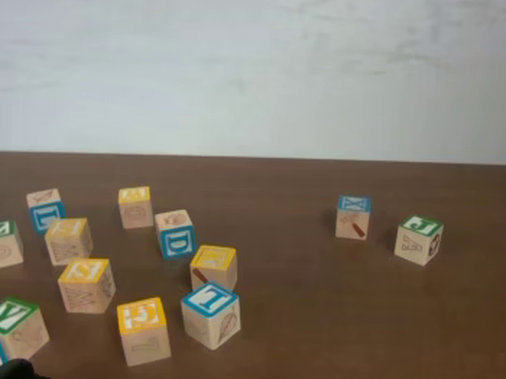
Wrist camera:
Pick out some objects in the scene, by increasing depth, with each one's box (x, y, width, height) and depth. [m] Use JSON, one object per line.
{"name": "wooden alphabet block", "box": [117, 298, 54, 68], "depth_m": 0.316}
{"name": "wooden alphabet block", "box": [182, 284, 59, 66], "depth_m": 0.322}
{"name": "wooden alphabet block", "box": [58, 259, 58, 55], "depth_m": 0.356}
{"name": "wooden alphabet block", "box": [191, 244, 46, 45], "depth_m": 0.377}
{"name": "wooden alphabet block", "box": [45, 218, 49, 48], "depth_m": 0.413}
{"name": "wooden alphabet block", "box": [395, 216, 49, 50], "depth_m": 0.424}
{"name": "wooden alphabet block", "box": [155, 210, 42, 49], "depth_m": 0.428}
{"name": "wooden alphabet block", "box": [335, 195, 37, 45], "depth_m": 0.458}
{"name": "wooden alphabet block", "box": [26, 190, 39, 44], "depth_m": 0.464}
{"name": "wooden alphabet block", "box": [119, 187, 34, 42], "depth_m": 0.473}

